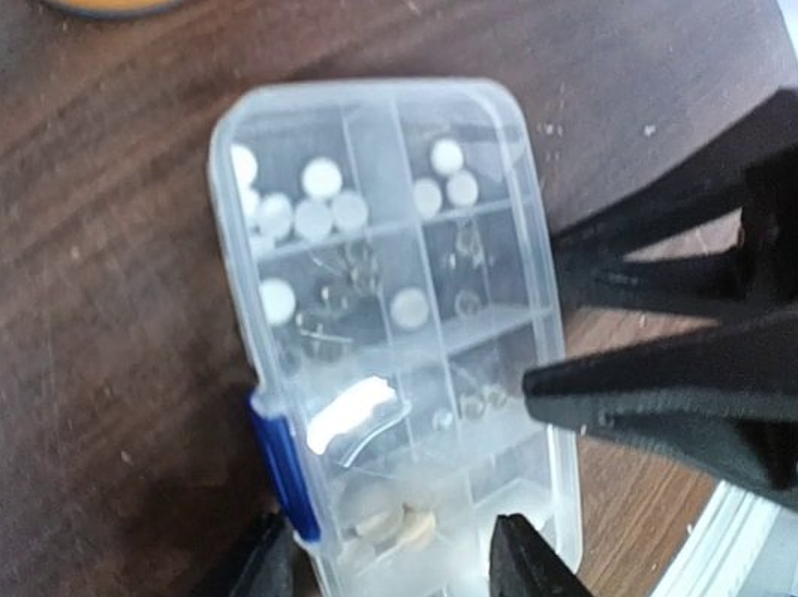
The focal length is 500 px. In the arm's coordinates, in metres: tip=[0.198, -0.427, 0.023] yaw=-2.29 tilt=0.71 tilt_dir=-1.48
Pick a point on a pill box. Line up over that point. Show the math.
Pill box: pixel (397, 319)
Spot straight below the gripper: (384, 534)
Error right in the picture: about 0.004 m
Error up in the picture: about 0.045 m
Picture right, in the arm's axes = (cos(yaw), sin(yaw)) = (cos(-2.29), sin(-2.29)) = (-0.659, -0.752)
Picture up, in the arm's axes = (-sin(yaw), cos(yaw)) = (0.752, -0.659)
Move = error right * picture right + error up * picture up = 0.004 * (-0.659, -0.752) + 0.045 * (0.752, -0.659) = (0.031, -0.033) m
Goal = tip + move = (0.198, -0.427) + (0.031, -0.033) = (0.229, -0.460) m
Length of the move = sqrt(0.031^2 + (-0.033)^2) = 0.045 m
Lined up to begin with (within 0.02 m)? 0.045 >= 0.02, so no
